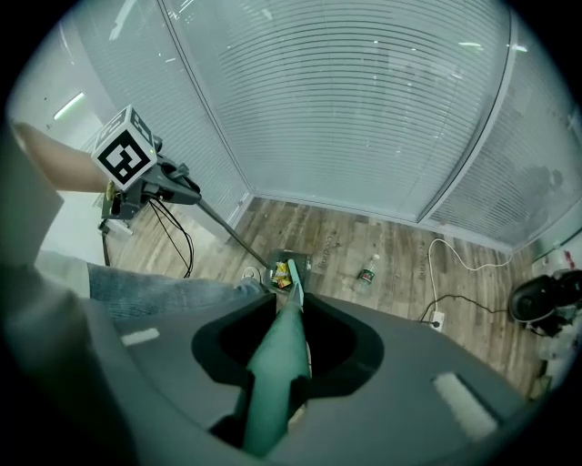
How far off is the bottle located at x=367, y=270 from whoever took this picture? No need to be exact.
approx. 62 centimetres
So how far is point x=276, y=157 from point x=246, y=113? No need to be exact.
approx. 28 centimetres
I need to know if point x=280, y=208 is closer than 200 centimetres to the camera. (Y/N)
Y
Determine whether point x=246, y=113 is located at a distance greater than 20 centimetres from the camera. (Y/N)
Y
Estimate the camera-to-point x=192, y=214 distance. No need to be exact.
approx. 66 centimetres
